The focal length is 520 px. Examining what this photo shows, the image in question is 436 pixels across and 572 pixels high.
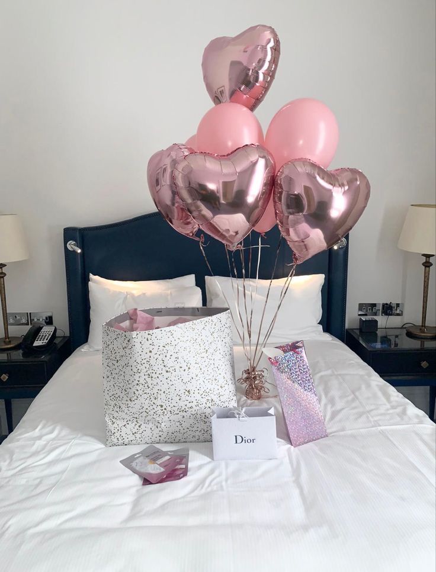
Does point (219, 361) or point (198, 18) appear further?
point (198, 18)

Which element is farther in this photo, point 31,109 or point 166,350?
point 31,109

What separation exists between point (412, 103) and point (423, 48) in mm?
282

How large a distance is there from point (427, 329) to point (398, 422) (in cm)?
136

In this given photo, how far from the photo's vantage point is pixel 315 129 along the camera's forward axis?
64.4 inches

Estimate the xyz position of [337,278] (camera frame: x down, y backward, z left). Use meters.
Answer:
(-0.04, -2.88, -0.67)

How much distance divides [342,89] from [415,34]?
47 cm

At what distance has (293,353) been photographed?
5.41 ft

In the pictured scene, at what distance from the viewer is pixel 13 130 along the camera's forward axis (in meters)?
2.78

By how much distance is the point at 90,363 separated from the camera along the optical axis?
2.37m

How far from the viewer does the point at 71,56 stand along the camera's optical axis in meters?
2.72

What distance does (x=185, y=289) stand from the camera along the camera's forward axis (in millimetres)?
2609

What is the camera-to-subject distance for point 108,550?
1116 mm

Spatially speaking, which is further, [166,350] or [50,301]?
[50,301]

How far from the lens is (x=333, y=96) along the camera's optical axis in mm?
2805

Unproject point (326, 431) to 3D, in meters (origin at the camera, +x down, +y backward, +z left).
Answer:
(0.45, -1.61, -0.34)

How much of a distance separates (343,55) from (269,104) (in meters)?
0.47

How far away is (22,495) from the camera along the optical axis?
134 centimetres

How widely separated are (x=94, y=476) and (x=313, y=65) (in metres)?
2.35

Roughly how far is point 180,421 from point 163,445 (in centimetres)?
10

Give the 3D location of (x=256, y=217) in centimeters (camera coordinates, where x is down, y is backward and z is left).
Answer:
(-22, -161, -12)
